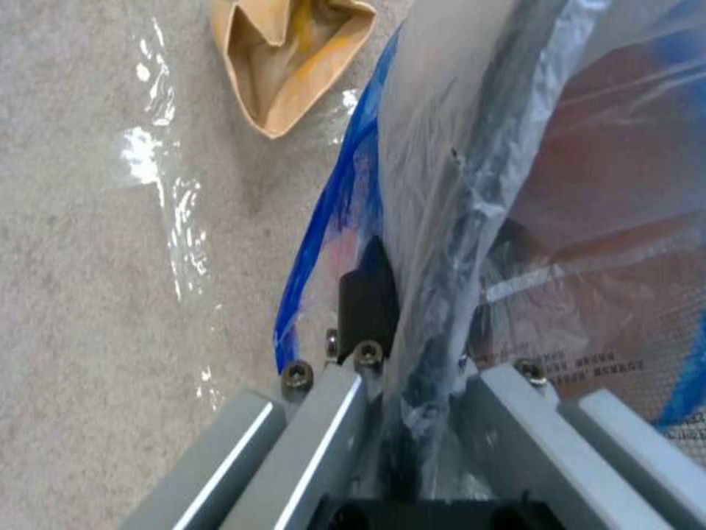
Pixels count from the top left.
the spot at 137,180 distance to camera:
36.3 cm
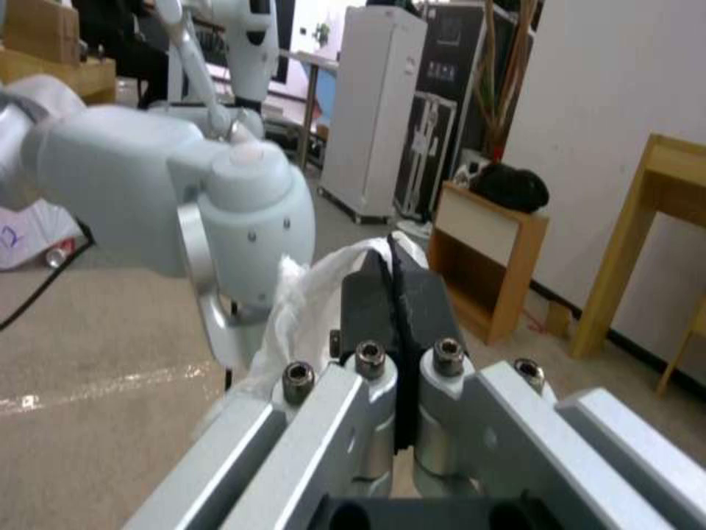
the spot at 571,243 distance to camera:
208.0 cm
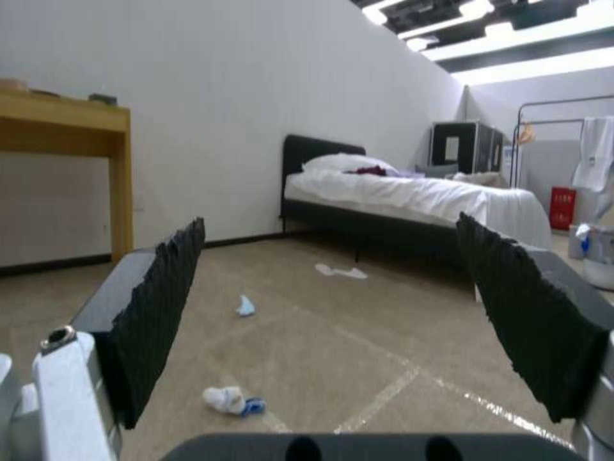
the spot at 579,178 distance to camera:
351.2 cm
